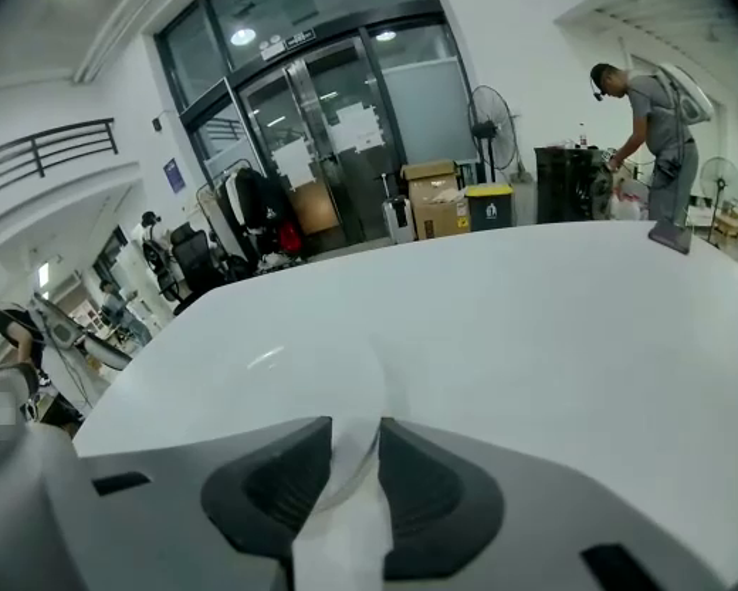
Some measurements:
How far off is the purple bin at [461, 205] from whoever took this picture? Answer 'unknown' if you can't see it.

unknown

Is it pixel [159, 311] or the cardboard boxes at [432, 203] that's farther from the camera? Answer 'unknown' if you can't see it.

pixel [159, 311]

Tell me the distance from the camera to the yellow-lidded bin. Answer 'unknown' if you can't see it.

1.66 meters

